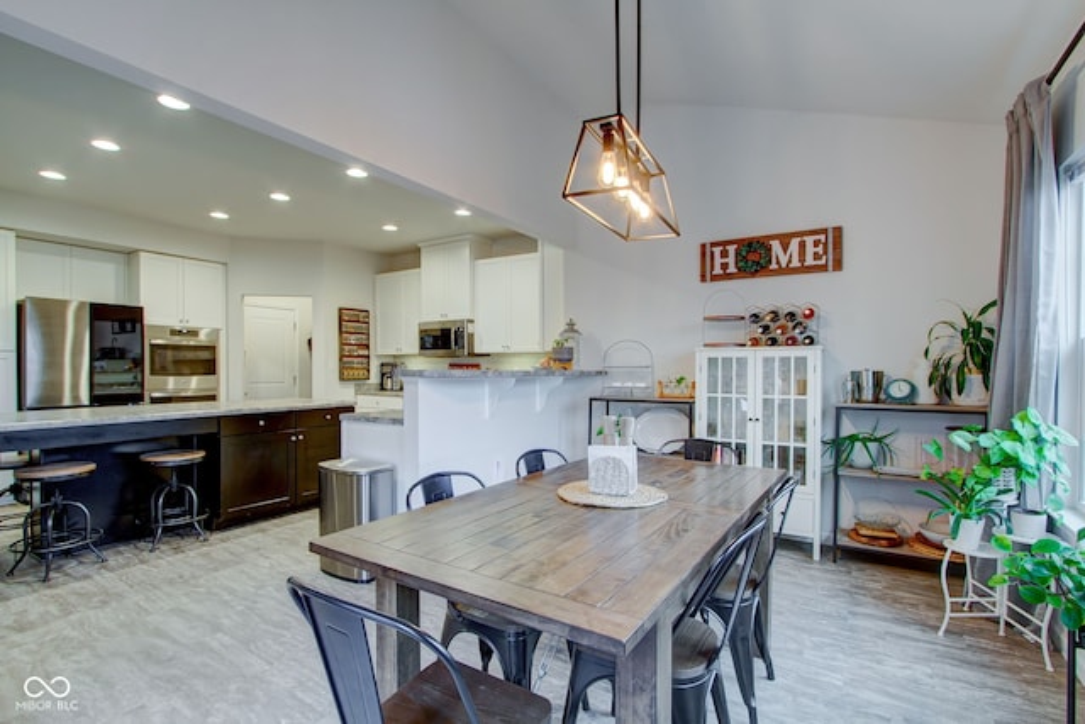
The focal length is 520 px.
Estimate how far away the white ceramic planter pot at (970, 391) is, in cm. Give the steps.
Edges: (951, 392), (989, 392)
Real size ≈ 23.1 cm
Size in pixels = 989 - 951 = 38 px
Distance = focal length * real size / size in pixels = 520 * 23.1 / 38 = 316.1 cm
